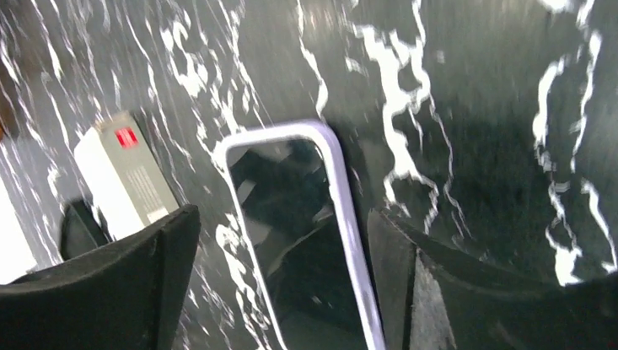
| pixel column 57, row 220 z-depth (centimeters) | 47.8 |
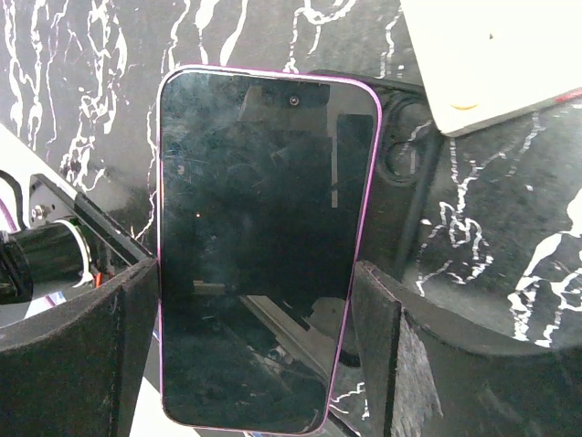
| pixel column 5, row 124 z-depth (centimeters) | 41.9 |
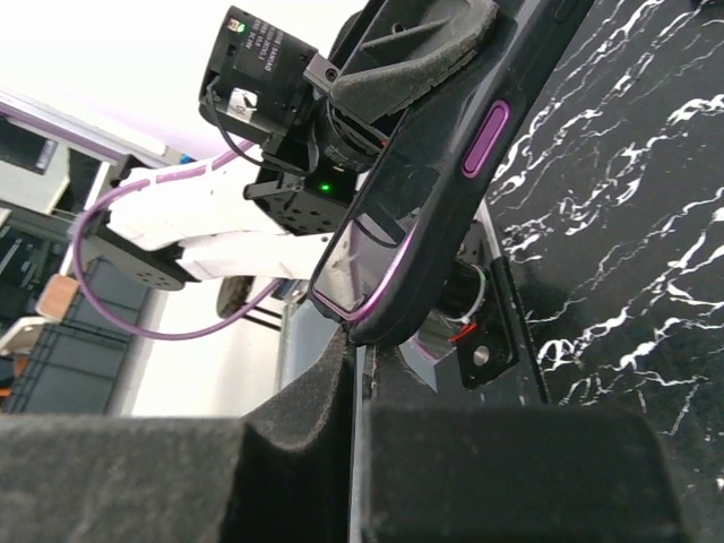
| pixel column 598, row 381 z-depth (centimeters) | 36.3 |
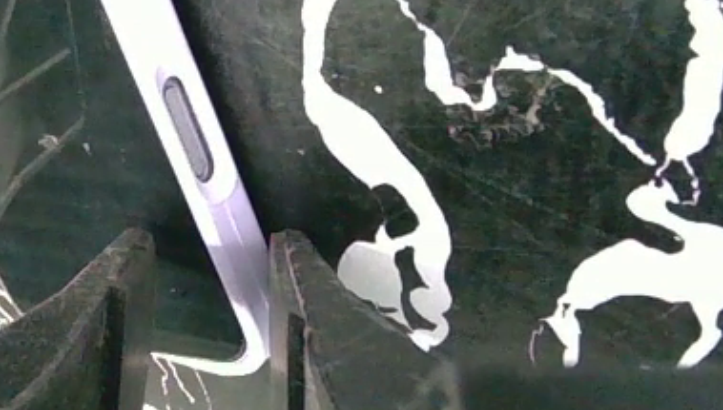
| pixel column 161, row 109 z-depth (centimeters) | 13.5 |
